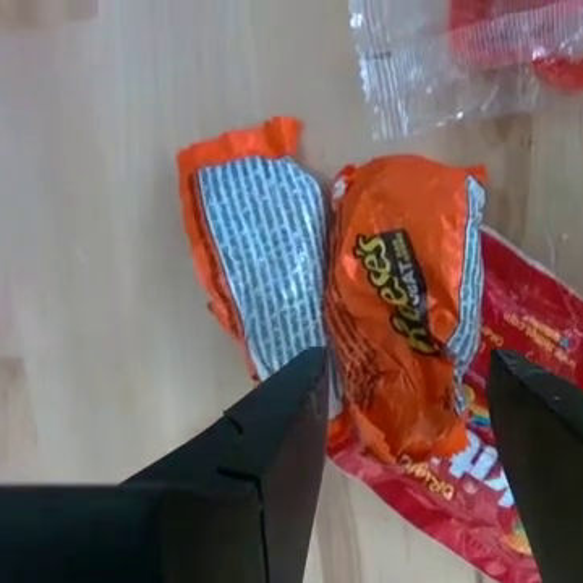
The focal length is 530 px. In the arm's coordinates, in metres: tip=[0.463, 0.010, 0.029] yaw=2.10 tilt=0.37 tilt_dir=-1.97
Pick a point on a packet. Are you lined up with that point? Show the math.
Packet: pixel (404, 277)
Where the gripper would land: (427, 370)
Gap right in the picture ~ -0.005 m
Gap up in the picture ~ 0.020 m
Picture right, in the arm's axes = (cos(yaw), sin(yaw)) = (cos(2.10), sin(2.10)) = (-0.505, 0.863)
Picture up, in the arm's axes = (-sin(yaw), cos(yaw)) = (-0.863, -0.505)
Move = gap right * picture right + gap up * picture up = -0.005 * (-0.505, 0.863) + 0.020 * (-0.863, -0.505) = (-0.015, -0.014) m
Target = tip + move = (0.463, 0.010) + (-0.015, -0.014) = (0.448, -0.004) m
Length of the move = sqrt((-0.015)**2 + (-0.014)**2) = 0.021 m
Lined up (within 0.02 m)? 0.021 >= 0.02, so no
